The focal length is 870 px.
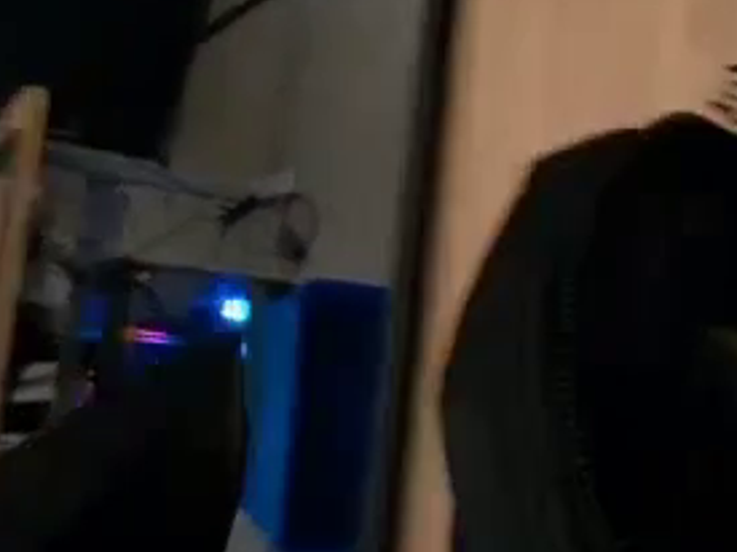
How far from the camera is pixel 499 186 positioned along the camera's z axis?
0.519 metres

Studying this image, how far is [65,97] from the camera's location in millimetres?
3509

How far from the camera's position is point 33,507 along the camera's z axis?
64 millimetres

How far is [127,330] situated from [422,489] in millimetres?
2160

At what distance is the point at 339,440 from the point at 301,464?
8.0 centimetres

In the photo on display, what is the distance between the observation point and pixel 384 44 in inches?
98.50

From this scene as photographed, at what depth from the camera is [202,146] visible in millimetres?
3612

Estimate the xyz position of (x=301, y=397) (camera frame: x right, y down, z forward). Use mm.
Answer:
(-113, 205, 1497)

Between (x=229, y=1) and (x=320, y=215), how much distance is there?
144.8 cm

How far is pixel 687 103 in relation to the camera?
0.406 meters

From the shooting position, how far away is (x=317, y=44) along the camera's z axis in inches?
113.01

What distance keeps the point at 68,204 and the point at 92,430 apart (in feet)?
9.807

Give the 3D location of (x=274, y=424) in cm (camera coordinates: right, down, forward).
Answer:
(-16.1, 25.5, 153.1)

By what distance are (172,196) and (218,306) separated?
66.7 centimetres

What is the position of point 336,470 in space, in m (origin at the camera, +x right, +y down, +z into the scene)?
(-0.054, 0.331, 1.517)

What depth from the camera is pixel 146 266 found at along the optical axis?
2553 mm

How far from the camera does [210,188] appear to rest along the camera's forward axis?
312.9 centimetres

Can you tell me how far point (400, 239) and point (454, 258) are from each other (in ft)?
0.141
